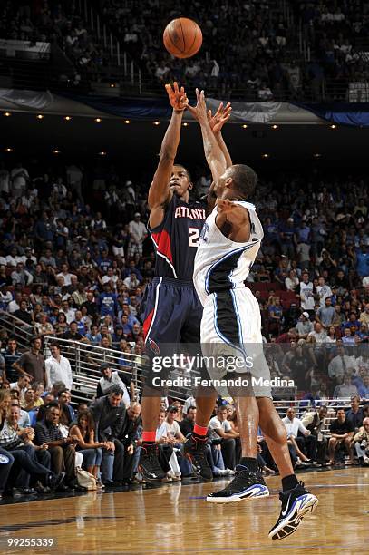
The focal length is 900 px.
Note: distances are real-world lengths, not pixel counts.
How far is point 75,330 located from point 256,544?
9.11 m

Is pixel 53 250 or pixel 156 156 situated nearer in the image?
pixel 53 250

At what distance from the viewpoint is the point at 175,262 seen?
6230 mm

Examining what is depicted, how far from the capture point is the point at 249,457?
5.36 metres

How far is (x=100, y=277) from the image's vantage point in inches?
744

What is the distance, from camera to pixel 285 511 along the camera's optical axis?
5152 millimetres

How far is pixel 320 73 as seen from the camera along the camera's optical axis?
23984 mm

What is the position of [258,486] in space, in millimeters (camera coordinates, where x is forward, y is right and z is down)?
(5285, 438, 1232)

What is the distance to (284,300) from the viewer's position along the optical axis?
19953 millimetres

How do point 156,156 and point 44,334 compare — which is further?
point 156,156

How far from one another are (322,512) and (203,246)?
4282mm

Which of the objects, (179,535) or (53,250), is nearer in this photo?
(179,535)

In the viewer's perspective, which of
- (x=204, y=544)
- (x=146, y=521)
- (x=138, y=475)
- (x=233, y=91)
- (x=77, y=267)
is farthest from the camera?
(x=233, y=91)

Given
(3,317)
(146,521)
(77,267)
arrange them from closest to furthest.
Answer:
(146,521) → (3,317) → (77,267)

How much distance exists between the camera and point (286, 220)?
957 inches

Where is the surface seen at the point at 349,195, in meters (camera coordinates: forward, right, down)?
(26.20, 4.82, -2.40)

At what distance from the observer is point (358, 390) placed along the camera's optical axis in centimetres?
1662

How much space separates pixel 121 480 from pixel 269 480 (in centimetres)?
216

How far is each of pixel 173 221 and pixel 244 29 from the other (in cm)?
1989

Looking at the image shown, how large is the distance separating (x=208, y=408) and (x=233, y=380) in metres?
0.72

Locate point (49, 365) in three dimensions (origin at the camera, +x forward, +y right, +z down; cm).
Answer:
(1362, -205, 134)

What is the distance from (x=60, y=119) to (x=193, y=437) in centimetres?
1694

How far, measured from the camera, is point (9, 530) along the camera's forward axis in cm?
784
